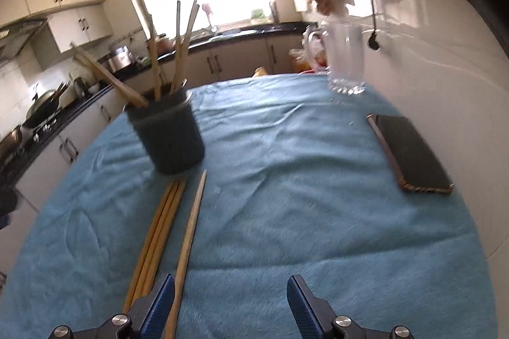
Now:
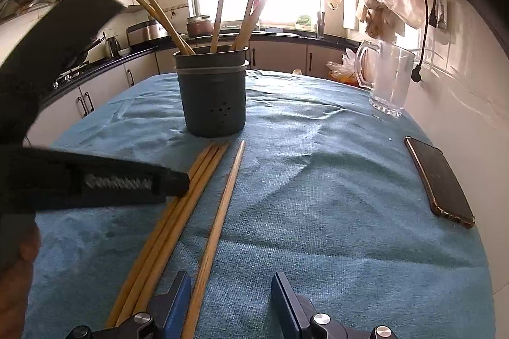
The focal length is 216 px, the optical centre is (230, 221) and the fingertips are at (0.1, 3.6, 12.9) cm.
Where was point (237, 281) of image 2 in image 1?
[208, 302]
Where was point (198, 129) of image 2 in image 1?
[163, 169]
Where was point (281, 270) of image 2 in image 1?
[242, 287]
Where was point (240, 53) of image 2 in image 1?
[181, 91]
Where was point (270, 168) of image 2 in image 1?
[230, 192]
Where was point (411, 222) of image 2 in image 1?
[374, 210]
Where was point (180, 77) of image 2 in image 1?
[135, 127]
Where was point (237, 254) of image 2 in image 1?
[205, 280]
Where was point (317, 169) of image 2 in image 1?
[273, 182]
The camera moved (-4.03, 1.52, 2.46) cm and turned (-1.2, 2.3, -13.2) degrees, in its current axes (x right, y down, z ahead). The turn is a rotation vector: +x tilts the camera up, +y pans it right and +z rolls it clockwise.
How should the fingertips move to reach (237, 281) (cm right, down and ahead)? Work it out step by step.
Same point in image 1: (208, 302)
Lens distortion: small
Without the rotation = (208, 302) rotated by (1.2, -2.3, 13.2) degrees = (182, 289)
Disparity in x = 182 - 237 = -55 px
Pixels from centre = 182 - 230 = -48 px
Depth = (focal length * move right - pixels from centre * move ahead) / disparity = (216 * (-4.03) - (-48) * 2.46) / (-55) = (-870.48 - (-118.08)) / (-55) = -752.4 / (-55) = 13.7 cm
Right of the camera = (x - centre x) * depth / focal length = (237 - 230) * 13.7 / 216 = 0.4 cm
Down from the camera = (y - centre y) * depth / focal length = (281 - 221) * 13.7 / 216 = 3.8 cm
Offset = (right, down, depth) - fingertips = (0.4, 3.8, 13.7) - (0.1, 3.6, 12.9) = (0.3, 0.2, 0.8) cm
Between the fingers? maybe
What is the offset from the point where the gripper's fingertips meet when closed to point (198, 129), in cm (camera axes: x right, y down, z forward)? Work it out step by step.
Same point in image 1: (163, 169)
Lens distortion: small
Without the rotation = (163, 169) rotated by (1.2, -2.3, 13.2) degrees = (168, 148)
Disparity in x = 168 - 198 = -30 px
Pixels from centre = 168 - 230 = -62 px
Depth = (focal length * move right - pixels from centre * move ahead) / disparity = (216 * (-4.03) - (-62) * 2.46) / (-30) = (-870.48 - (-152.52)) / (-30) = -717.96 / (-30) = 23.9 cm
Right of the camera ≈ -3.8 cm
Down from the camera ≈ -10.9 cm
Offset = (right, down, depth) - fingertips = (-3.8, -10.9, 23.9) - (0.1, 3.6, 12.9) = (-3.9, -14.5, 11.0) cm
Between the fingers? no
